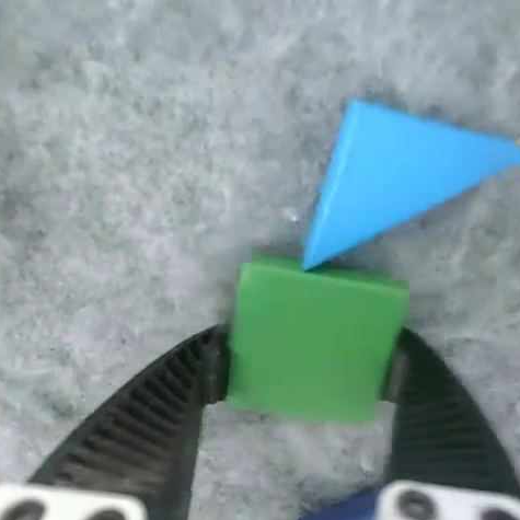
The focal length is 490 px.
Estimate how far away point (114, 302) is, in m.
0.114
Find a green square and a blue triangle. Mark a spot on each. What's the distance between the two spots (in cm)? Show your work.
Green square: pixel (315, 339), depth: about 10.9 cm
Blue triangle: pixel (400, 176), depth: about 9.4 cm
Gap in the image plane: about 3.7 cm
Depth gap = 10.9 - 9.4 = 1.5 cm
Straight-line distance = sqrt(gap in the image plane^2 + depth gap^2) = sqrt(3.7^2 + 1.5^2) = 4.0 cm
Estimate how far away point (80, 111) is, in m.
0.096
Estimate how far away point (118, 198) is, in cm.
10.3
